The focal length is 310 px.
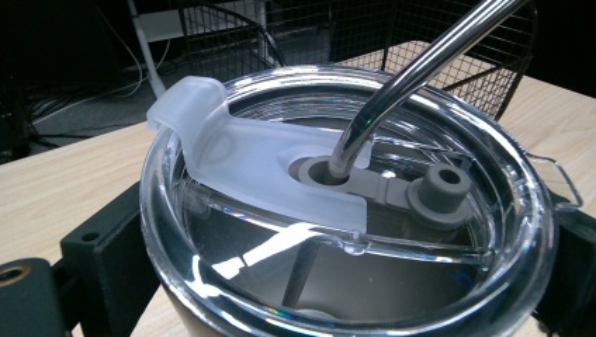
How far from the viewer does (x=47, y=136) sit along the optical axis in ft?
4.65

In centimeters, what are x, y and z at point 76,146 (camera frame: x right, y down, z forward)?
(-26.7, -2.7, 36.5)

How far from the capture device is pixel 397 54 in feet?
2.11

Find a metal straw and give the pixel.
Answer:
[415,77]

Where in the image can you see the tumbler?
[345, 211]

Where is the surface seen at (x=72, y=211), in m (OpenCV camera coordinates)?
(-0.218, 0.041, 0.292)

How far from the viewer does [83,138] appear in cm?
143.5

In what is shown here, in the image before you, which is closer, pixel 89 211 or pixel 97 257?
pixel 97 257

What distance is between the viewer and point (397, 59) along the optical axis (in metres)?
0.62

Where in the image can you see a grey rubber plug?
[440,190]

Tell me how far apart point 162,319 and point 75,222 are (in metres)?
0.14

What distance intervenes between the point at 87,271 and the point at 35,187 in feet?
1.12

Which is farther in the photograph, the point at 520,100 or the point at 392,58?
the point at 392,58

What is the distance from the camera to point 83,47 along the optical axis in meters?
1.41

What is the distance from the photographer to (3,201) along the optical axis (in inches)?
11.81

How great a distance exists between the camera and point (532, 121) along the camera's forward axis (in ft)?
1.38

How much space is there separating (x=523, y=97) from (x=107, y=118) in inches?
68.62

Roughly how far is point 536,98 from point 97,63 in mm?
1729

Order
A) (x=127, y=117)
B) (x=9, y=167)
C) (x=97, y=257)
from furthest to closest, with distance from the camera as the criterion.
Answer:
(x=127, y=117) → (x=9, y=167) → (x=97, y=257)

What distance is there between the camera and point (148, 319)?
8.74 inches

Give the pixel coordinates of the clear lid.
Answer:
[492, 211]
